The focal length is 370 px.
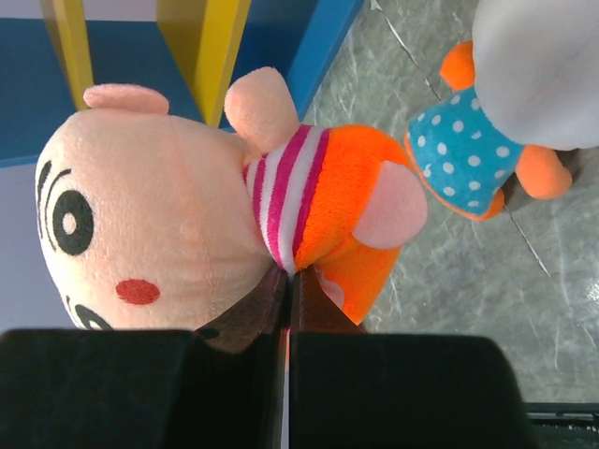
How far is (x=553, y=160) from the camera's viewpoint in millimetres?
247

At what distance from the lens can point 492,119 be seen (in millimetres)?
239

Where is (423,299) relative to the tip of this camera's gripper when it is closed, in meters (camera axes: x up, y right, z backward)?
(-0.072, 0.141, -0.278)

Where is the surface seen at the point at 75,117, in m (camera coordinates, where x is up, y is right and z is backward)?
(0.037, -0.081, -0.128)

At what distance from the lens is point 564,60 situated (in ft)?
0.619

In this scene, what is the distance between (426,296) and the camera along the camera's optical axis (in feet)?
1.381

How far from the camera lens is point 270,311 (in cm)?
9.1

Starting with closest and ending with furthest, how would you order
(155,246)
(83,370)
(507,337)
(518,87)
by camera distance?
1. (83,370)
2. (155,246)
3. (518,87)
4. (507,337)

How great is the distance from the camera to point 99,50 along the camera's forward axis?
0.451 metres

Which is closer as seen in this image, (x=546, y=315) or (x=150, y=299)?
(x=150, y=299)

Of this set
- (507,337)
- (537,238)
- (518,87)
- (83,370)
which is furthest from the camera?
(507,337)

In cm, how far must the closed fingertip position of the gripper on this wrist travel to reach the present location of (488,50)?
18.4

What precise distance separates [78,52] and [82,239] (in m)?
0.246

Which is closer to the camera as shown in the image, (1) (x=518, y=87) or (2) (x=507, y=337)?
(1) (x=518, y=87)

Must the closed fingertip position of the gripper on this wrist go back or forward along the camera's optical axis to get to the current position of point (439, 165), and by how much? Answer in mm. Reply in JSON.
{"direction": "forward", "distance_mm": 119}

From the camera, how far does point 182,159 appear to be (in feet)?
0.407

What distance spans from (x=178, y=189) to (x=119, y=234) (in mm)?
24

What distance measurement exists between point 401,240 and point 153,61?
1.517ft

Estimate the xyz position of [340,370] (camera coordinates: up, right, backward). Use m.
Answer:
(-0.013, 0.003, -0.031)

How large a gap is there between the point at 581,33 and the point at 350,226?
0.535 ft

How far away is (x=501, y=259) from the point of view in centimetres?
33.3

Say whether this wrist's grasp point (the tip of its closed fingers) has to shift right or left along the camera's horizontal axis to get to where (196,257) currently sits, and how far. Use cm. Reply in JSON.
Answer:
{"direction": "left", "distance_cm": 3.1}

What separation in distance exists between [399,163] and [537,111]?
0.139 m

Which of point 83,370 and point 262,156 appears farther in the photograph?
point 262,156

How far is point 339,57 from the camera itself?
1.425 feet

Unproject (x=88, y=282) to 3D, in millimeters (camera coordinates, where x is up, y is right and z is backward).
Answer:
(-20, -74, -123)

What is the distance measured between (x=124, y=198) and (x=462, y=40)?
30.6 centimetres
